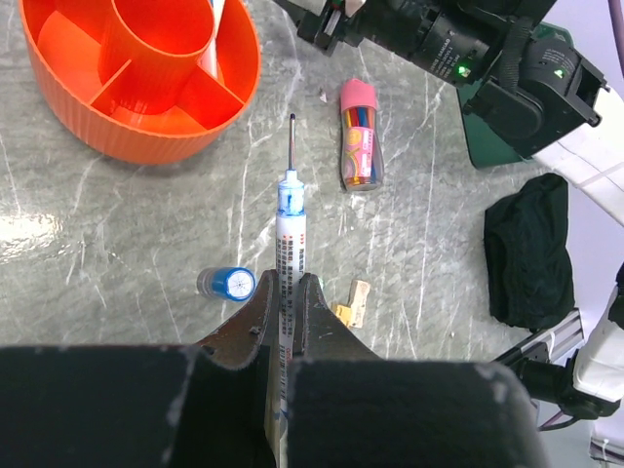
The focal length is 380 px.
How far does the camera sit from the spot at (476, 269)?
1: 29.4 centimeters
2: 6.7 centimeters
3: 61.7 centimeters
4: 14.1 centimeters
3
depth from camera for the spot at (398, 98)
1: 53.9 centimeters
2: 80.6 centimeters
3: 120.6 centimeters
1
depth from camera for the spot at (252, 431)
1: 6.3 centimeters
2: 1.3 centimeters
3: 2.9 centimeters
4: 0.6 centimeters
1
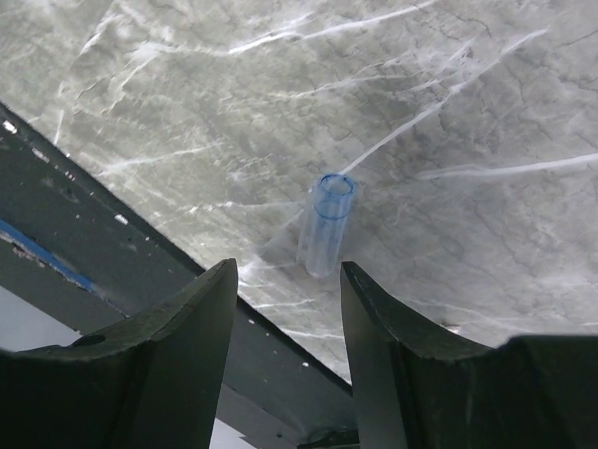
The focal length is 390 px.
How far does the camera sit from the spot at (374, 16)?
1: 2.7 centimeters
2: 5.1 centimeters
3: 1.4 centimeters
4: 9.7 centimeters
4
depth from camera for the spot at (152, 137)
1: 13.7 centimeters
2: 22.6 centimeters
1
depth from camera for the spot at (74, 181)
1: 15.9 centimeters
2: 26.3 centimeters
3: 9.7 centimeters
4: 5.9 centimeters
1
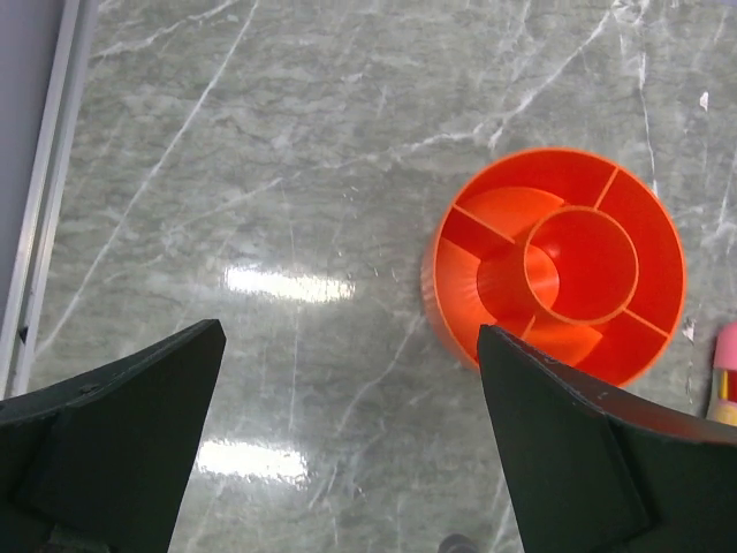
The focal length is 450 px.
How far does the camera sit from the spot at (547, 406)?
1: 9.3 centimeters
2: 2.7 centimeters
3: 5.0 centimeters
1
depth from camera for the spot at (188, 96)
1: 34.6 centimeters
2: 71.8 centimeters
1
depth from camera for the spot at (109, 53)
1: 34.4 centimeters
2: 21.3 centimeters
1
